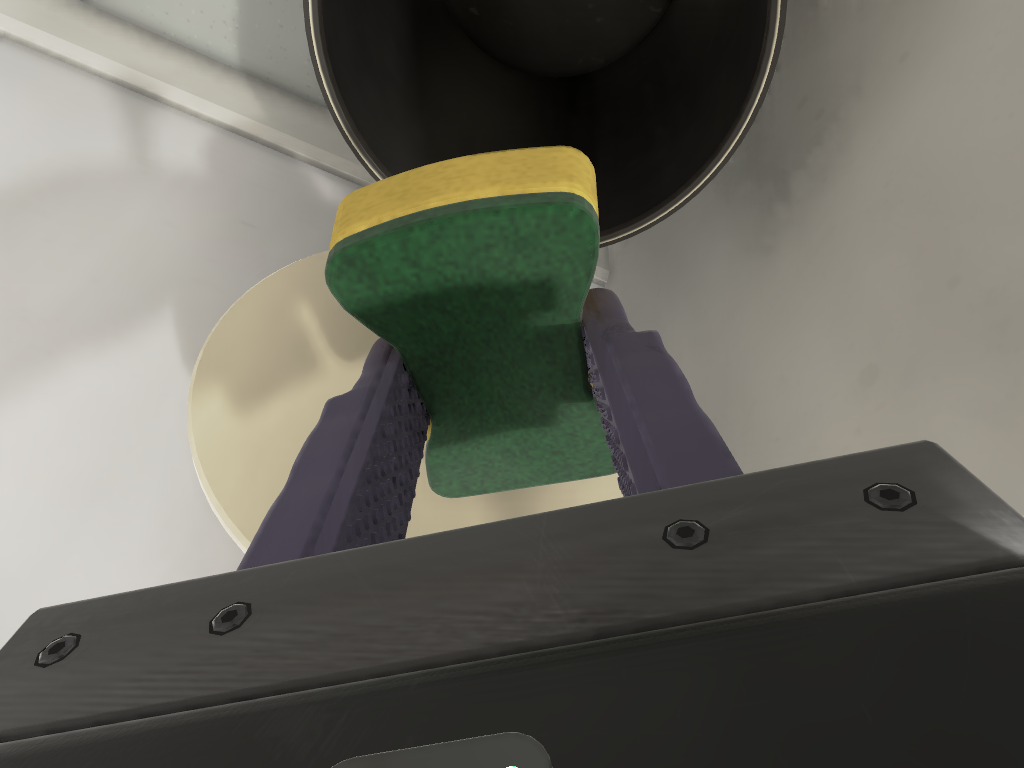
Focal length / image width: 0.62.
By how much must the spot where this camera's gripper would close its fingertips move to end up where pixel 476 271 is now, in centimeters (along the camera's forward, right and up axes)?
(-3.9, -0.5, 1.6)

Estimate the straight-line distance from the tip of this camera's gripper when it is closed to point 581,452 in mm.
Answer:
38

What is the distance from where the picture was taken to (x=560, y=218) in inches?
5.36

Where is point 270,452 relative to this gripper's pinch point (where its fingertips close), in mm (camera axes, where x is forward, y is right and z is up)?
(104, -105, -40)

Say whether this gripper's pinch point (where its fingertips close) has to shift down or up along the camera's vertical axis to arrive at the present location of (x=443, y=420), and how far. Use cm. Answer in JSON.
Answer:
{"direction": "down", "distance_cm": 2.0}

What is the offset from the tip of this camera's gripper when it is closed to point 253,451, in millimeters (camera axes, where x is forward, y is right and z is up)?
(102, -111, -40)

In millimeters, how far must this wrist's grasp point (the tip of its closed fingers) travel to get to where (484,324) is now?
29

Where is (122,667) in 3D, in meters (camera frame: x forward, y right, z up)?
(0.069, -0.041, -0.030)

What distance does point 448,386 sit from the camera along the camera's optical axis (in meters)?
0.170

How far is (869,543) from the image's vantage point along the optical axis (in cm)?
6.1

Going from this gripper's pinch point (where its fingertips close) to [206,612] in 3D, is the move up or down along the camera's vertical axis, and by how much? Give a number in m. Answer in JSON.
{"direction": "down", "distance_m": 0.036}

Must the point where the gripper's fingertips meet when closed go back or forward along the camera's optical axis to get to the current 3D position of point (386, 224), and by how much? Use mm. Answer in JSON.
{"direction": "back", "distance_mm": 43}

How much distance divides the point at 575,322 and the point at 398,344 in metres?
0.043

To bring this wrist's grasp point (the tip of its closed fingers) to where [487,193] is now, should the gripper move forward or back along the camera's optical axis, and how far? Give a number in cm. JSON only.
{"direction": "back", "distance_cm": 4.2}

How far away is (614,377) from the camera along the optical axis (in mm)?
128

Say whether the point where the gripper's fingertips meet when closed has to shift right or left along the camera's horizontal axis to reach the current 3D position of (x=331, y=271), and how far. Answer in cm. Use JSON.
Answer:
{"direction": "left", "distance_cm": 3.7}

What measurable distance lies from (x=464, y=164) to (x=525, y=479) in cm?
9.6

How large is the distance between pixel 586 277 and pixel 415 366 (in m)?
0.048

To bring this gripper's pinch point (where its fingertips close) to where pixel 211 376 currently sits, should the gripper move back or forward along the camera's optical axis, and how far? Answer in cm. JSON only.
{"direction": "forward", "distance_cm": 12.2}

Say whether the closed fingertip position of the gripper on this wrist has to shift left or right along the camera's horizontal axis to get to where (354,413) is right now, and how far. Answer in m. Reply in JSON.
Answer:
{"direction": "left", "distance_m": 0.030}
